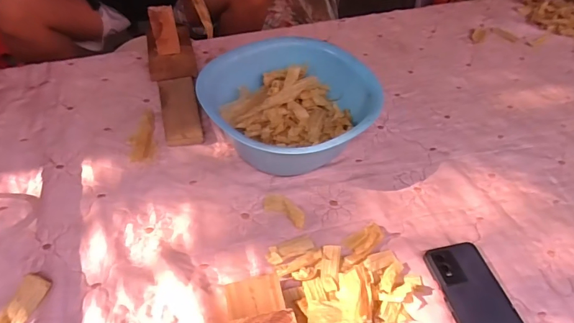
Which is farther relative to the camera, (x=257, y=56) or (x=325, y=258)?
(x=257, y=56)

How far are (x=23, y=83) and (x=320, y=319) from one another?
2.264ft

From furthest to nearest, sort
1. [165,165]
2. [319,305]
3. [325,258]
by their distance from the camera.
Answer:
1. [165,165]
2. [325,258]
3. [319,305]

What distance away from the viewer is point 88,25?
3.288 feet

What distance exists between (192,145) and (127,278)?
0.24m

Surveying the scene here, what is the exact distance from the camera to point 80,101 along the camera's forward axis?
0.73m

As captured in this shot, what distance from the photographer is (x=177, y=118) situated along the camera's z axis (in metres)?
0.69

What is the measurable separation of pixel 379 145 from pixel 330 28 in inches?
14.73

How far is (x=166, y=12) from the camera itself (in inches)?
27.93

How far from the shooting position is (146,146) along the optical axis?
2.154ft

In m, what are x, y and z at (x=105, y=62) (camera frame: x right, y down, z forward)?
(-0.366, -0.200, 0.808)

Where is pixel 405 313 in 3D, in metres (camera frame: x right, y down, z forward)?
(0.148, 0.190, 0.498)

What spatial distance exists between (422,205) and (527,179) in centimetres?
19.3

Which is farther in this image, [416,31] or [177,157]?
[416,31]

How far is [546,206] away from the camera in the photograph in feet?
2.02

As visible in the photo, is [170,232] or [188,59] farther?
[188,59]

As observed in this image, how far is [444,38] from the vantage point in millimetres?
918

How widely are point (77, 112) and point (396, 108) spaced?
57.8 cm

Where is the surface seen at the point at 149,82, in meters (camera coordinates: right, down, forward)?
(-0.263, -0.150, 0.764)

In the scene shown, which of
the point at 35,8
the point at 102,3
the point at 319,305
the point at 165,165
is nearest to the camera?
the point at 319,305

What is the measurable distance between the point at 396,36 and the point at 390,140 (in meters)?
0.34

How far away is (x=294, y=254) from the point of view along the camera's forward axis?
538 millimetres

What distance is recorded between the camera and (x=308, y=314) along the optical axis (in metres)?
0.48
